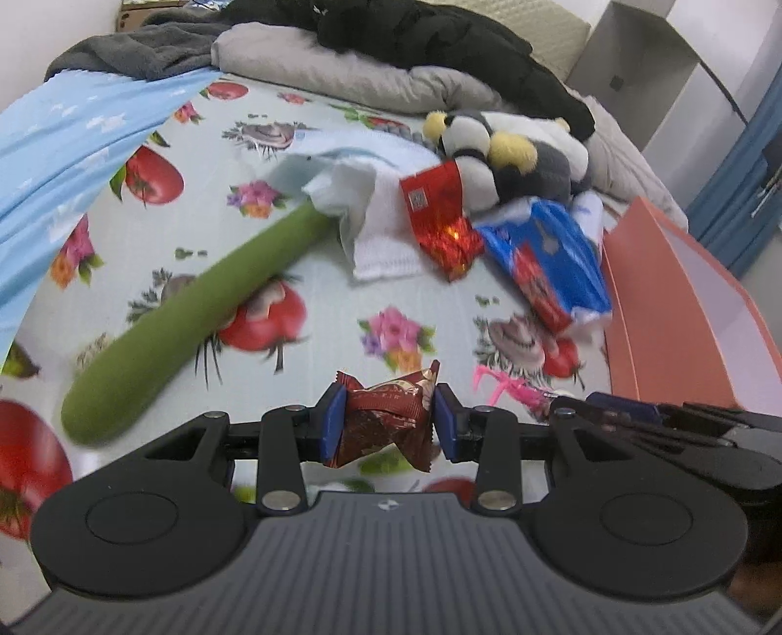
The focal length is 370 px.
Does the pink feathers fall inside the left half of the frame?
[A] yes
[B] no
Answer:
B
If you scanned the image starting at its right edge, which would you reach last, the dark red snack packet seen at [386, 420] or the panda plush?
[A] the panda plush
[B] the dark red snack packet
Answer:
B
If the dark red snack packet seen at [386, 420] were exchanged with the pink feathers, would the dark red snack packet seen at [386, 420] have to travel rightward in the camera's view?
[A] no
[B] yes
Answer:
B
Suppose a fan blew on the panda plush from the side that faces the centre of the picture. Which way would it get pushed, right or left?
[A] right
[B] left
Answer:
A
